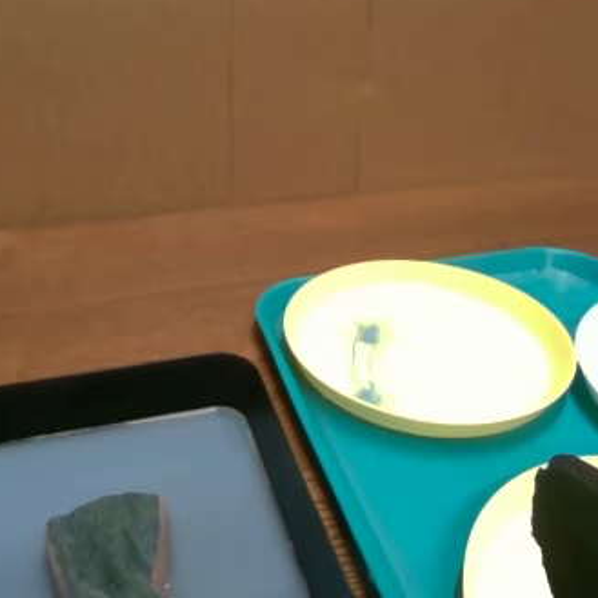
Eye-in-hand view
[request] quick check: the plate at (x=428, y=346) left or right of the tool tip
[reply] Right
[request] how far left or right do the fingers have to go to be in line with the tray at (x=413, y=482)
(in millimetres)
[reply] Right: 85 millimetres
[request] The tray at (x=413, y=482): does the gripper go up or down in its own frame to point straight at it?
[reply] Down
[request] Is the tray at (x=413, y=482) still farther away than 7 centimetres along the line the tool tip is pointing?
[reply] Yes
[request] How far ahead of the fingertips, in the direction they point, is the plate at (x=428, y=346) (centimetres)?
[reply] Approximately 27.1 centimetres
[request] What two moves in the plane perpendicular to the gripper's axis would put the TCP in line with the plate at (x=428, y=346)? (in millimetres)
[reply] Right: 121 millimetres and down: 151 millimetres
